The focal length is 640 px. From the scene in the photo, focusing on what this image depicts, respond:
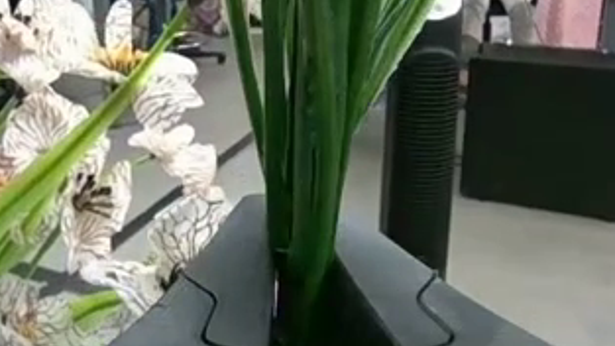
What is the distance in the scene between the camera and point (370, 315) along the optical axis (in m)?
0.071

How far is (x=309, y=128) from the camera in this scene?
8.9cm

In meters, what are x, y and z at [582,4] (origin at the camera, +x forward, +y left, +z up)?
(2.649, -1.101, 0.681)

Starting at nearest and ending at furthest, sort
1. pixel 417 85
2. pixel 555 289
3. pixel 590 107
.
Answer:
1. pixel 417 85
2. pixel 555 289
3. pixel 590 107

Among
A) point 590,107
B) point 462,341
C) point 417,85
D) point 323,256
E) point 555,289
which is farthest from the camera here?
point 590,107

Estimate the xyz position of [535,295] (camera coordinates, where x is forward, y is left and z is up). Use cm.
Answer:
(208.6, -69.3, -37.3)

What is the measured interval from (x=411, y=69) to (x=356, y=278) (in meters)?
1.102

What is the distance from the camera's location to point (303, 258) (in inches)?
3.69

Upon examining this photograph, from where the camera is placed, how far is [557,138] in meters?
2.501

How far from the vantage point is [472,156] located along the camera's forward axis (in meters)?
2.640

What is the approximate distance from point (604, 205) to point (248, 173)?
4.669 feet

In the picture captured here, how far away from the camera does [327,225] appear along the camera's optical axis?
0.089 metres

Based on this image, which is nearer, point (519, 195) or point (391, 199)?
point (391, 199)

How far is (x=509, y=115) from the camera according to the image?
253.0cm

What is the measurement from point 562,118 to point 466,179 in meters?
0.437

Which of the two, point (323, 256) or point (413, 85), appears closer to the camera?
point (323, 256)

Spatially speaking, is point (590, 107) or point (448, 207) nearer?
point (448, 207)

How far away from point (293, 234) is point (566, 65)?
251.1 centimetres

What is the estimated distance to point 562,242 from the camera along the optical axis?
2386 mm

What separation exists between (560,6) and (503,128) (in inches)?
22.69

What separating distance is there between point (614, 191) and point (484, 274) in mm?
694

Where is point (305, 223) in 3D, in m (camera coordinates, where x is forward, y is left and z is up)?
(0.093, 0.001, -0.007)

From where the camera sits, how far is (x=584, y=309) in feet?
6.656
